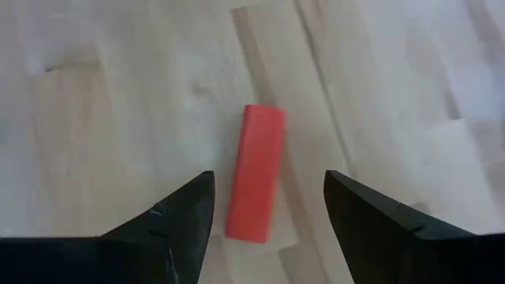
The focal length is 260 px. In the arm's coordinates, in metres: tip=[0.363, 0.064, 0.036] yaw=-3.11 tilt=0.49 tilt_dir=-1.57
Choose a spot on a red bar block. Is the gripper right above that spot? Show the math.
Red bar block: pixel (256, 173)
Where the gripper would land: (268, 181)
Gap right in the image ≈ -0.007 m
Gap up in the image ≈ 0.004 m
Image right, in the arm's axes = (cos(yaw), sin(yaw)) = (cos(-3.11), sin(-3.11)) = (-1.000, -0.032)
Image up, in the arm's axes = (-sin(yaw), cos(yaw)) = (0.032, -1.000)
Move = gap right · image right + gap up · image up = -0.007 · (-1.000, -0.032) + 0.004 · (0.032, -1.000) = (0.007, -0.004) m
New position = tip + move = (0.363, 0.064) + (0.007, -0.004) = (0.370, 0.060) m
Length of the move = √(0.007² + (-0.004)²) = 0.008 m
Lined up (within 0.02 m)? 0.008 < 0.02, so yes
